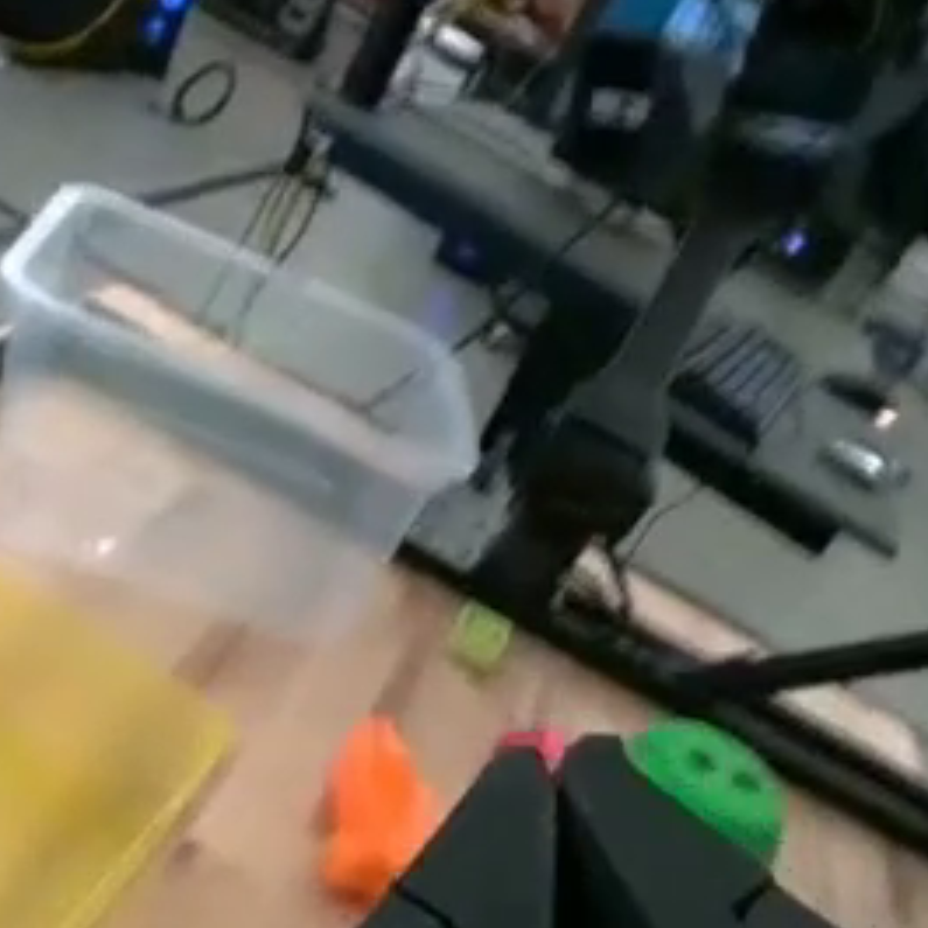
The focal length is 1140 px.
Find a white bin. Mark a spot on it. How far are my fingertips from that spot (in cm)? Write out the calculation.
Where the fingertips would meet: pixel (538, 786), depth ≈ 11.0 cm
White bin: pixel (232, 414), depth ≈ 56.5 cm
Ahead = object depth - fingertip depth = 56.5 - 11.0 = 45.5 cm
Right of the fingertips ≈ -11.0 cm
Down from the fingertips ≈ -10.5 cm
Total distance = sqrt(ahead^2 + right^2 + down^2) = sqrt(45.5^2 + (-11.0)^2 + (-10.5)^2) = 48.0 cm
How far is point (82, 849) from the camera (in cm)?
47.2
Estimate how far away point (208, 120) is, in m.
4.41
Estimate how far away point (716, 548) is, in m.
3.16
